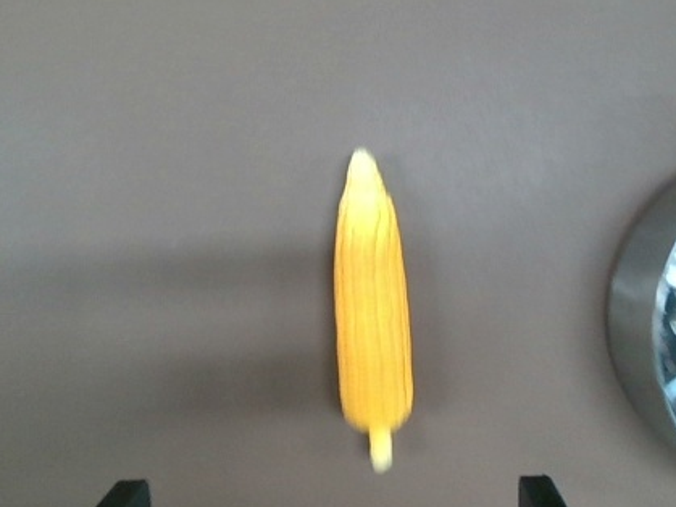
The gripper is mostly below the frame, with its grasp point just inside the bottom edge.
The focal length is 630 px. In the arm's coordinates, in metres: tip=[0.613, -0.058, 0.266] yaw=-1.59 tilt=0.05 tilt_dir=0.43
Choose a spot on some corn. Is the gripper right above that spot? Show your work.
Corn: pixel (371, 312)
Where the gripper would land: (365, 326)
Error right in the image ~ 0.005 m
Error up in the image ~ 0.009 m
Image right, in the arm's axes = (cos(yaw), sin(yaw)) = (cos(-1.59), sin(-1.59)) = (-0.019, -1.000)
Image up, in the arm's axes = (-sin(yaw), cos(yaw)) = (1.000, -0.019)
Move = error right * image right + error up * image up = 0.005 * (-0.019, -1.000) + 0.009 * (1.000, -0.019) = (0.009, -0.005) m
New position = tip + move = (0.613, -0.058) + (0.009, -0.005) = (0.622, -0.063) m
Length of the move = sqrt(0.009**2 + (-0.005)**2) = 0.010 m
Lined up (within 0.02 m)? 0.010 < 0.02, so yes
